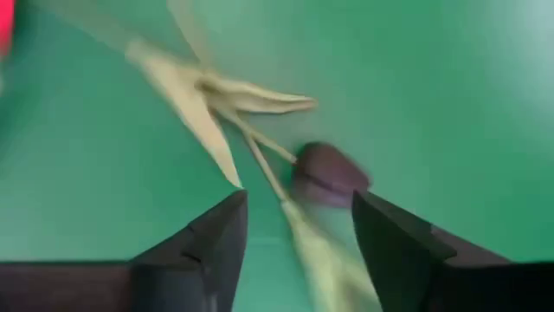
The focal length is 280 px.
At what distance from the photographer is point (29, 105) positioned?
0.530 ft

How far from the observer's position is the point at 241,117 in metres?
0.179

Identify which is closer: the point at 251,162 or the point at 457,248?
the point at 457,248

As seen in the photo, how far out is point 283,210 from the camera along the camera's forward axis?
0.616 feet

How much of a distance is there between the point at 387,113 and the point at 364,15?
0.225 feet

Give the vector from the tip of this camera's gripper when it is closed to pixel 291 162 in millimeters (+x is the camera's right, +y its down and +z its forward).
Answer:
(0, -13, 77)

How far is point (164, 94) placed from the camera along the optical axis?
0.172 meters

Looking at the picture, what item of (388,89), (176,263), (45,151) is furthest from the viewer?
(388,89)

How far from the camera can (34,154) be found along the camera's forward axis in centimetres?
16.3

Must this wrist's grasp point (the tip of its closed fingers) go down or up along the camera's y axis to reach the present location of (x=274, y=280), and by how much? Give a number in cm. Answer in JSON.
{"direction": "down", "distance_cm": 6.7}

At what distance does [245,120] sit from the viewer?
180 mm

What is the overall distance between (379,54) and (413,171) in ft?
0.280

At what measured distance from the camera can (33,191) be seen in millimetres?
164

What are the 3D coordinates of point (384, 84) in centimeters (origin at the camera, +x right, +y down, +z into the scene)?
(7.5, -4.8, 19.4)

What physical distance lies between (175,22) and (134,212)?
0.391 ft

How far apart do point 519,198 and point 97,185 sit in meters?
0.300

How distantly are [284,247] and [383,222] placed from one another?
4.66 inches

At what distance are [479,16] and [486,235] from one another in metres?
0.162

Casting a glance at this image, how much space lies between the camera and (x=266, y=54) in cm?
18.0

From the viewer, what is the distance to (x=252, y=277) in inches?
7.34

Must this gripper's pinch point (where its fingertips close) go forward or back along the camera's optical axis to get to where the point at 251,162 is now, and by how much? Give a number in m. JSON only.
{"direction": "forward", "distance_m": 0.073}

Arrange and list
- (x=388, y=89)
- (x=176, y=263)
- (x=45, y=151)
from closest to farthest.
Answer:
(x=176, y=263), (x=45, y=151), (x=388, y=89)

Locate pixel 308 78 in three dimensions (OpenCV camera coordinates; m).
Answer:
(0.022, -0.049, 0.186)

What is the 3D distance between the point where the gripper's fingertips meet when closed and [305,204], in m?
0.081

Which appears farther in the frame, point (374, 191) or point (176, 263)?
point (374, 191)

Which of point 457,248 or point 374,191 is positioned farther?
point 374,191

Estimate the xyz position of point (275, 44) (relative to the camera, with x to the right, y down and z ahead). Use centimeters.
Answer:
(0.0, -7.0, 18.1)
